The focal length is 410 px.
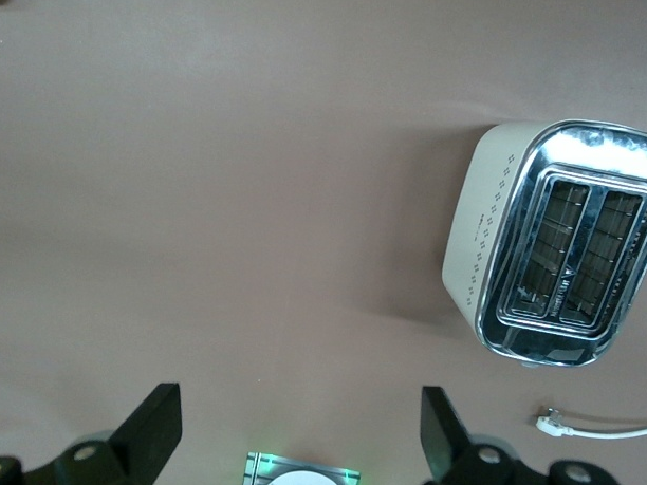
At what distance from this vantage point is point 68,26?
531 mm

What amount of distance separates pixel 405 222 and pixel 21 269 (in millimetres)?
577

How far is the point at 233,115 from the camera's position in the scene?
0.550 meters

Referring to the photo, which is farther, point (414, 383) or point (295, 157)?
point (414, 383)

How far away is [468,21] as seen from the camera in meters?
0.508

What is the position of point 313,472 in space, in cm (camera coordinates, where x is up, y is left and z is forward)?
(-39.3, 1.7, 69.0)

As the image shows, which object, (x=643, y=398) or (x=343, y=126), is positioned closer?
(x=343, y=126)

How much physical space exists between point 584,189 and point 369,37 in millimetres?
314

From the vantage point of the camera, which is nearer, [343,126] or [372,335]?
[343,126]

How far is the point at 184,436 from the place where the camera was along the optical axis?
0.688 meters

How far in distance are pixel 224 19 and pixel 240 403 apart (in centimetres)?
56.5

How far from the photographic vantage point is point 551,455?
2.191 feet

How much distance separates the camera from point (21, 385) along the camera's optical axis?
2.213 ft

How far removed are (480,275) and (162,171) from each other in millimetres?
438

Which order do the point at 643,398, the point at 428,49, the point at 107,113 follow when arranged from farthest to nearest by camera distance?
the point at 643,398 → the point at 107,113 → the point at 428,49

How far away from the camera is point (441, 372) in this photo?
636mm

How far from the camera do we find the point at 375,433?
0.671 meters

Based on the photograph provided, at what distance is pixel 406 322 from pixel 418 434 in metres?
0.206

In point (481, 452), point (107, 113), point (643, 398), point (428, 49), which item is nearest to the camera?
point (481, 452)

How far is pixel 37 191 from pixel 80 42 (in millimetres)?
216

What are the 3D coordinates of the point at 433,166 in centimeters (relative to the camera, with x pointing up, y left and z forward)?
(10.4, -15.1, 55.6)

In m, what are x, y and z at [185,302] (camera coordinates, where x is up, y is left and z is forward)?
(-0.092, 0.209, 0.623)

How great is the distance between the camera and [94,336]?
0.645m
